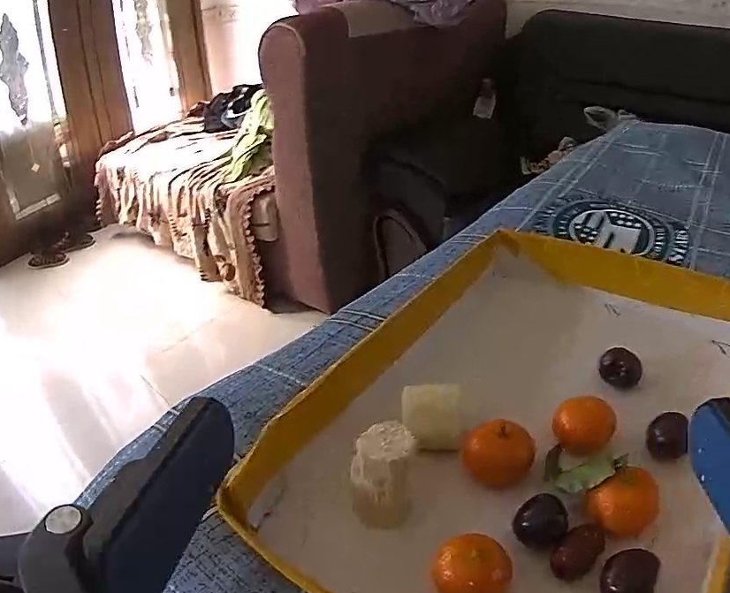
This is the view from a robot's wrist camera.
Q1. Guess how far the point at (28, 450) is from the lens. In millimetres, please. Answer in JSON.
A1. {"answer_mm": 1370}

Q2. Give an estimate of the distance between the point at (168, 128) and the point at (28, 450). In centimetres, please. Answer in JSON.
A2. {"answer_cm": 173.4}

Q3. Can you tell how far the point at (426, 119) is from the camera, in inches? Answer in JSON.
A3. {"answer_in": 62.3}

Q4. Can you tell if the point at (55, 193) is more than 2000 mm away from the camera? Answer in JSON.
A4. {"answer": true}

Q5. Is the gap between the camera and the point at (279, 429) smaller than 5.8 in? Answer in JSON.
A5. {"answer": false}

